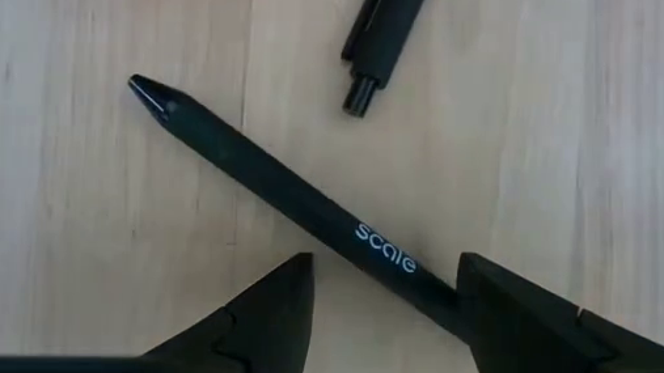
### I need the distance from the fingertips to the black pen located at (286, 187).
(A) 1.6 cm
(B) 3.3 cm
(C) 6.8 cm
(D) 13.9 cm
(B) 3.3 cm

